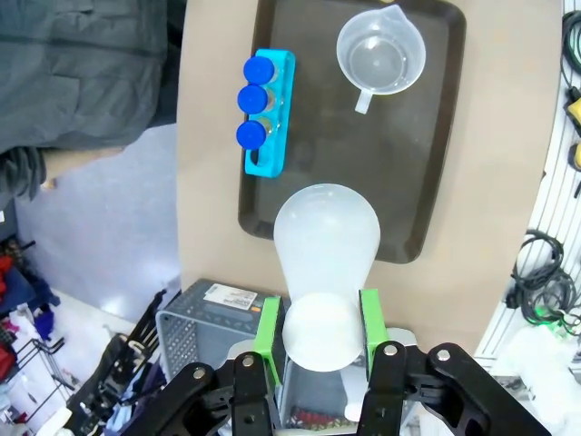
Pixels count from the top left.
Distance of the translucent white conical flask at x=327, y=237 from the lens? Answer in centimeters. ~20 cm
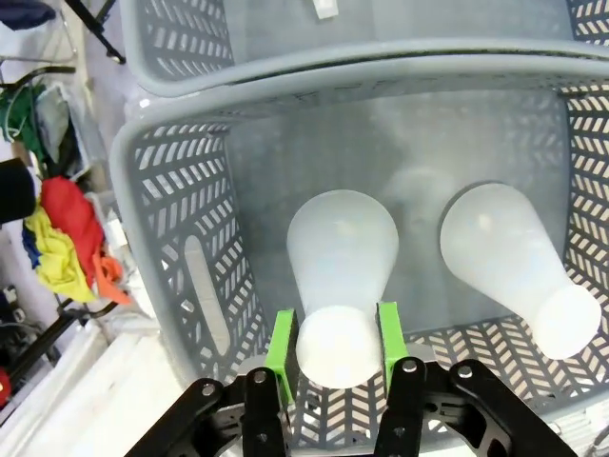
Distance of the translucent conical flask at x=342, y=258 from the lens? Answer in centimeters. ~19 cm
